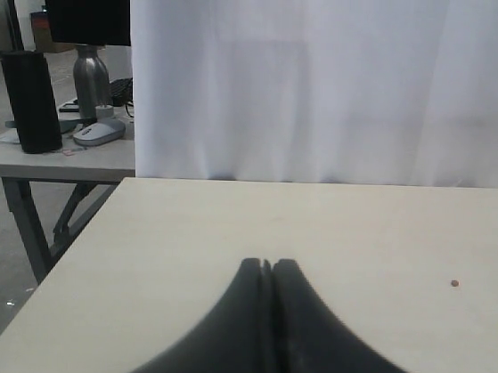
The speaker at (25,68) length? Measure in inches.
7.5

